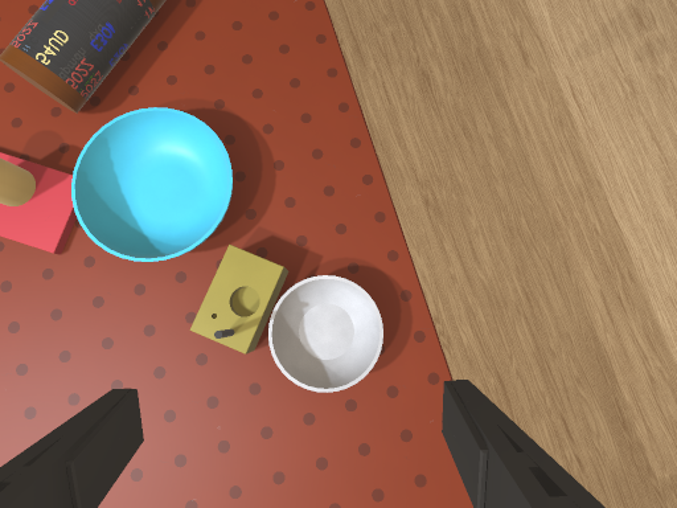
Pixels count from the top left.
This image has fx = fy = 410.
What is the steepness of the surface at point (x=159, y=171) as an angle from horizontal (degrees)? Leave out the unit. 0
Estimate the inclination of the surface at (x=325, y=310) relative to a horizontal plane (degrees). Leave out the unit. 2
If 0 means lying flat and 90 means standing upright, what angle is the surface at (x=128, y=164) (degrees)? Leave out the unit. 32
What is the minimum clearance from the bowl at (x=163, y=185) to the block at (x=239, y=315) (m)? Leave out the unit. 0.02
